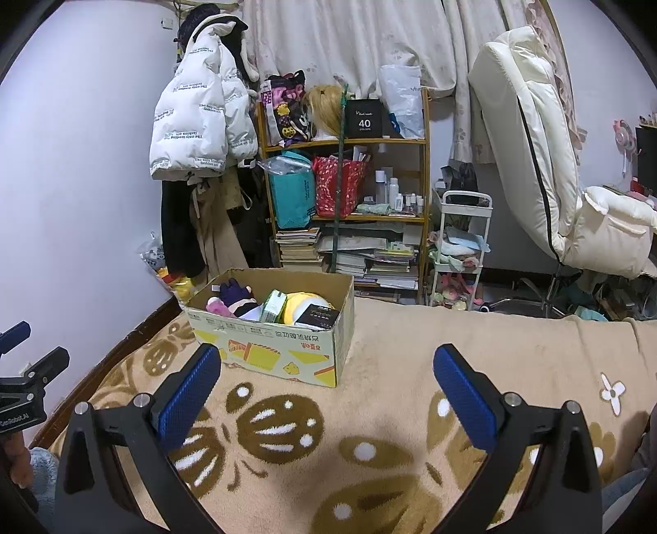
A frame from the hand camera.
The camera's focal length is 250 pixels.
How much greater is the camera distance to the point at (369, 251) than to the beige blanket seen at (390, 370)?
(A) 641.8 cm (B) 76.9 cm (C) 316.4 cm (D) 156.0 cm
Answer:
(B)
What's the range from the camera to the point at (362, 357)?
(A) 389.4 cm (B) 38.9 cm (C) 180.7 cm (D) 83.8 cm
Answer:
(B)
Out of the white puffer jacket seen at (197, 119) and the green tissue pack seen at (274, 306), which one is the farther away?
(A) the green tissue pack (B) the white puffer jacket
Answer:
(B)
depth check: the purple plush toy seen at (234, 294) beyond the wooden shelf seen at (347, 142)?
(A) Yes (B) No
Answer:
(B)
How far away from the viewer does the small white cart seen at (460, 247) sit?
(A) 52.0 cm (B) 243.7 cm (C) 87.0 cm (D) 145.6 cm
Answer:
(C)
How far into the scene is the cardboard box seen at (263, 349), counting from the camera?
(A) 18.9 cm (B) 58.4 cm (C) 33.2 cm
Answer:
(C)
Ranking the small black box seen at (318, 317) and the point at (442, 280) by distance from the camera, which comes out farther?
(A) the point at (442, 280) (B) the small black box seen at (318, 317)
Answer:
(A)
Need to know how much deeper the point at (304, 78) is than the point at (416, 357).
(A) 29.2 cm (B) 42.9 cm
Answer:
(B)
